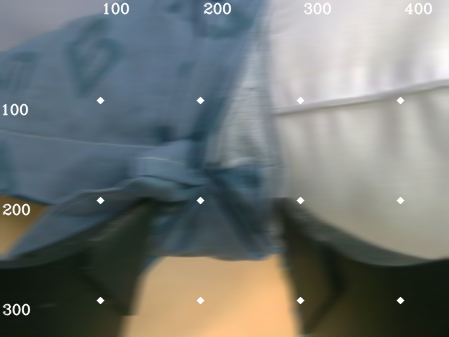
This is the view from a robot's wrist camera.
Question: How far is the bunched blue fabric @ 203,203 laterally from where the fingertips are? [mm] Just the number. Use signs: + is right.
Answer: -6

